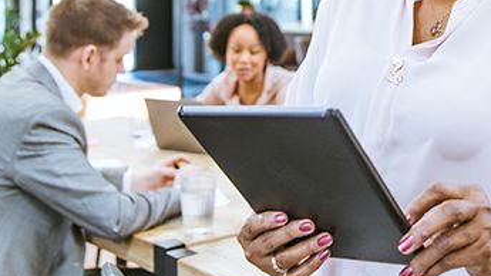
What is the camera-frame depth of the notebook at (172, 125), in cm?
326.7
